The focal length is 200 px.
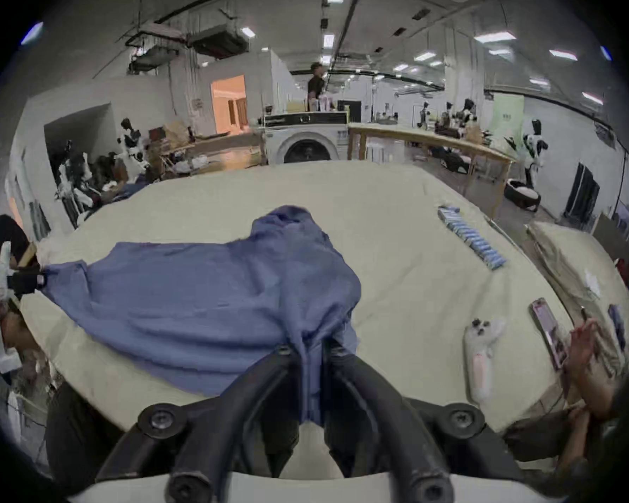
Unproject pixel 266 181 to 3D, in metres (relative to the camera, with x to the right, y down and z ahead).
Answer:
(-0.194, -0.283, 0.758)

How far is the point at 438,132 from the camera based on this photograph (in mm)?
1530

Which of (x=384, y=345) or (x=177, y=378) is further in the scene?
(x=384, y=345)

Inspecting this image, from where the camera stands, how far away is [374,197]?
60.2 centimetres

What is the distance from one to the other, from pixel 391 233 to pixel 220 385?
43.3cm

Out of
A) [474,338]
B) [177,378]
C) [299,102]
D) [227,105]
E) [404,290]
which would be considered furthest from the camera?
[299,102]

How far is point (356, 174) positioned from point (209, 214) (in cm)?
59.3

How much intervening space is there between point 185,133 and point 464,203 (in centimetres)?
199.4

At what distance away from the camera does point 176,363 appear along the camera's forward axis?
5.31 inches

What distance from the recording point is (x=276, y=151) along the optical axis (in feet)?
4.360

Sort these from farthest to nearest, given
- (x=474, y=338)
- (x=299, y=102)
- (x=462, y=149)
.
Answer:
(x=299, y=102)
(x=462, y=149)
(x=474, y=338)

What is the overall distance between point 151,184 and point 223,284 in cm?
130.2

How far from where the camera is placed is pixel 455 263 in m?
0.358

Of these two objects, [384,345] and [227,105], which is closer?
[384,345]

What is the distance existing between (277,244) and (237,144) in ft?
5.031

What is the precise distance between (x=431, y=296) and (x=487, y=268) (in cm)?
20.1

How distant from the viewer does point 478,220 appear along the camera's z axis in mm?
509

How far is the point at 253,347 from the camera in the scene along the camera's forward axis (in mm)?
148

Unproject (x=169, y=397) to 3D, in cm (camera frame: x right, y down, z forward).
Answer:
(-17.3, 17.5, 15.5)

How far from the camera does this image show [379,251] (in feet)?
1.285

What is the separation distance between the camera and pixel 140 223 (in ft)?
1.767

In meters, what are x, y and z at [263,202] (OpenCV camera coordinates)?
(-0.154, -0.148, 0.586)

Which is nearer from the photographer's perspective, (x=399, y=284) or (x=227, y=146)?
(x=399, y=284)
